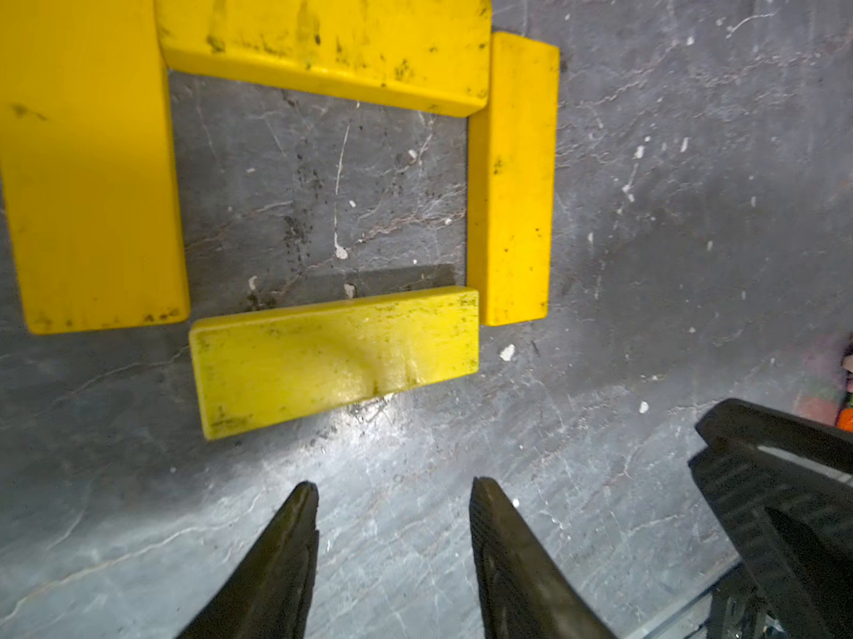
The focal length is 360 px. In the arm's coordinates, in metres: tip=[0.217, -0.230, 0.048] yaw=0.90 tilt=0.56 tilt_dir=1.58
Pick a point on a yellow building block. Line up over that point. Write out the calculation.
Yellow building block: pixel (512, 131)
Where the gripper would land: (350, 444)
Gap right in the picture ≈ 0.051 m
Gap up in the picture ≈ 0.101 m
Picture right, in the arm's axes = (cos(yaw), sin(yaw)) = (cos(0.90), sin(0.90)) = (0.622, 0.783)
Picture up, in the arm's axes = (-sin(yaw), cos(yaw)) = (-0.783, 0.622)
Move = gap right × picture right + gap up × picture up = 0.051 × (0.622, 0.783) + 0.101 × (-0.783, 0.622) = (-0.047, 0.103) m
Target = tip + move = (0.217, -0.230) + (-0.047, 0.103) = (0.170, -0.127) m
Distance to move = √((-0.047)² + 0.103²) = 0.113 m
Lined up to begin with (within 0.02 m)? 0.113 ≥ 0.02, so no
